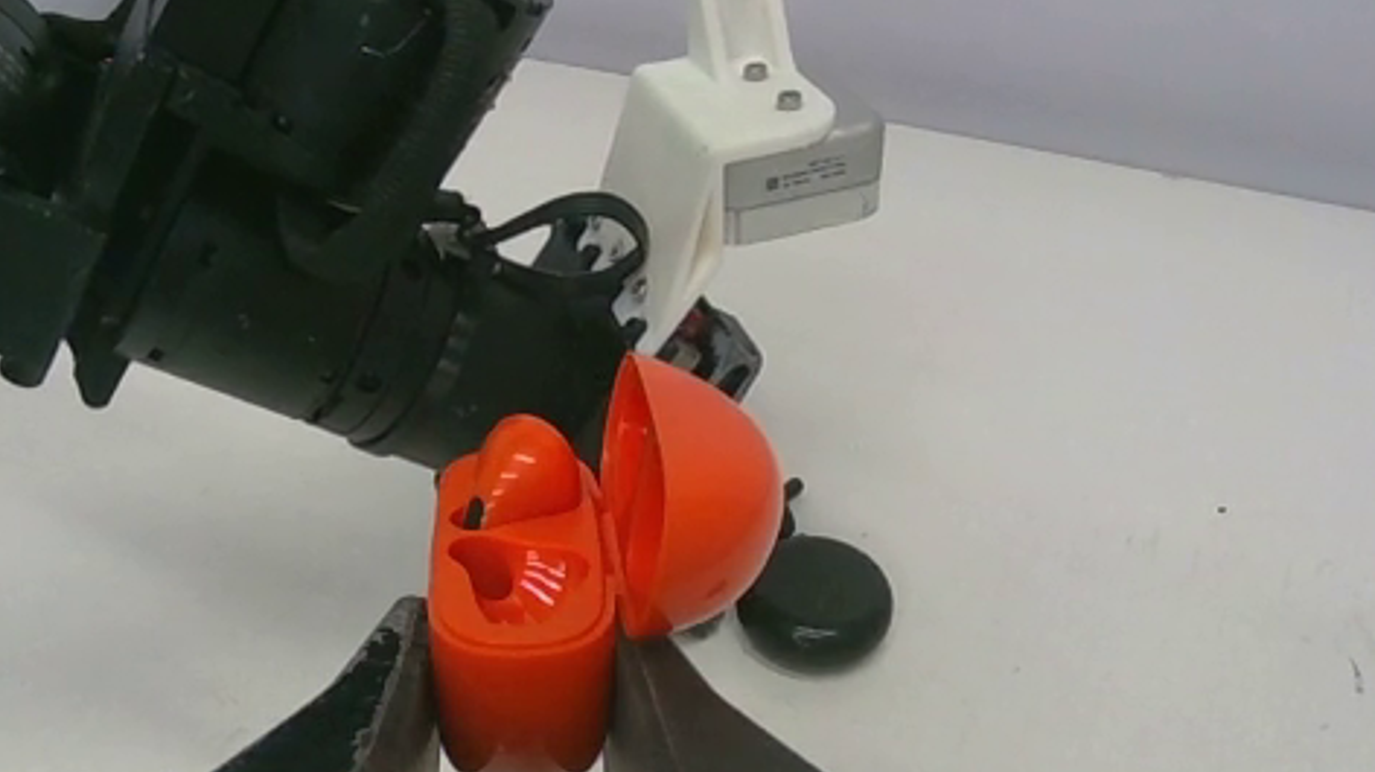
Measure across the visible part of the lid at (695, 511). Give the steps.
Real size ≈ 2.9 cm
Edge pixels: (672, 367), (713, 614)
Size in pixels = √((713 - 672)² + (614 - 367)²) = 250 px
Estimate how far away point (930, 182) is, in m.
0.566
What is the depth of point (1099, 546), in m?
0.381
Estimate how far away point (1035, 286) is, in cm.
49.1
